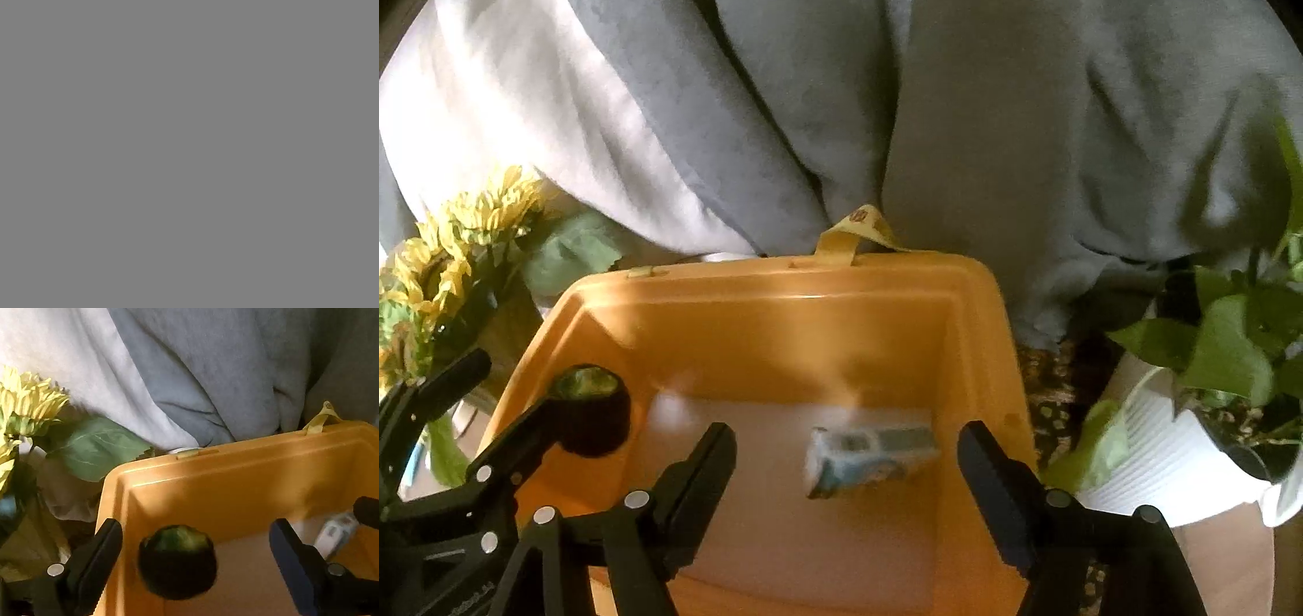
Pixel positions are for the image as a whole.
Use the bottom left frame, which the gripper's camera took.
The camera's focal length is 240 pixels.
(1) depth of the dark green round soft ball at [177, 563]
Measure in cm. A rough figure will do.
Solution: approximately 16 cm
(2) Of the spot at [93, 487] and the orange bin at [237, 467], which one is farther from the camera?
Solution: the spot at [93, 487]
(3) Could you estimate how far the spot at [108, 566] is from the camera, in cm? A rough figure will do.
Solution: approximately 9 cm
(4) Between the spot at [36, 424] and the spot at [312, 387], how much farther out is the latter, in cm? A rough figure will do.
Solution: approximately 9 cm
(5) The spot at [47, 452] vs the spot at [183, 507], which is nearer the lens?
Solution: the spot at [47, 452]
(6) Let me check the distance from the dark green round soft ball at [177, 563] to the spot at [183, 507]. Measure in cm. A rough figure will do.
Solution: approximately 9 cm
